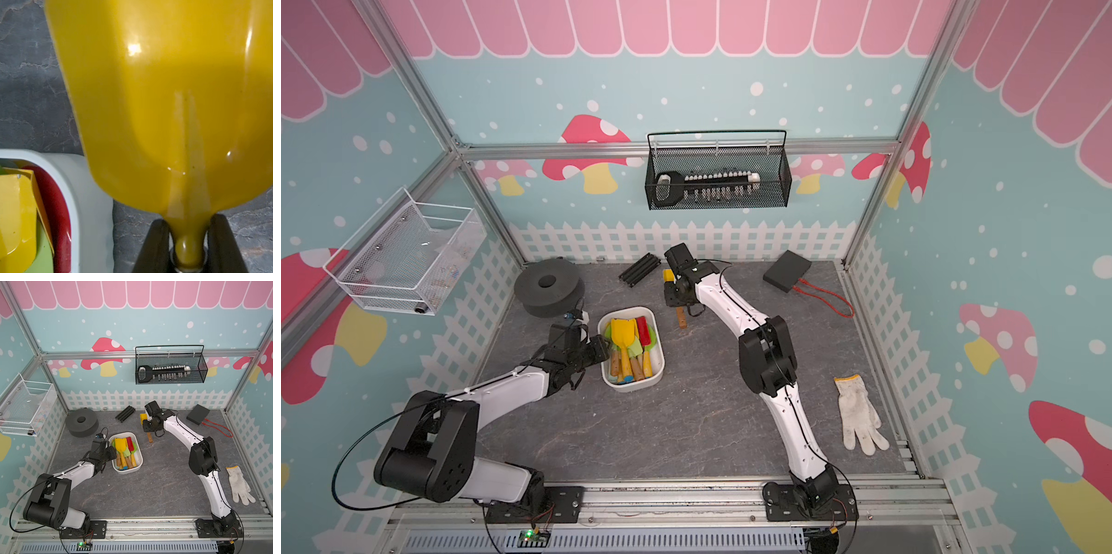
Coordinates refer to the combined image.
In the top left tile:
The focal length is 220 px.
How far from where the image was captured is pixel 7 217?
0.221 metres

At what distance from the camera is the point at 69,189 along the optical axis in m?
0.161

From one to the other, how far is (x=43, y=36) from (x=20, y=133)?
9.8 centimetres

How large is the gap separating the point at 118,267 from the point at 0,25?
0.267m

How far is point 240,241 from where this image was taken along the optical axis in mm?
176

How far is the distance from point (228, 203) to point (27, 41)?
0.259 metres

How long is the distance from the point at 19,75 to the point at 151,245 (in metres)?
0.241

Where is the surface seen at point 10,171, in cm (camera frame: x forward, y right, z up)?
(22.1, -10.2, -2.6)

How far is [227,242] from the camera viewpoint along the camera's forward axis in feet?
0.256

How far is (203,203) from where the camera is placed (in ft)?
0.273

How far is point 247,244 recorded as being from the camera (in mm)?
173

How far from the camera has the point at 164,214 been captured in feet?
0.285

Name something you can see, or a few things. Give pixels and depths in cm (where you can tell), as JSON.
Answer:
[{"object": "yellow shovel", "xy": [180, 73]}, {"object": "storage box", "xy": [96, 226], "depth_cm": 18.1}]

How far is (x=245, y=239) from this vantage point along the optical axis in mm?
174

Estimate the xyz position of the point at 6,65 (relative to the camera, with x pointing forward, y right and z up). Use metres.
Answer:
(0.271, -0.134, 0.073)
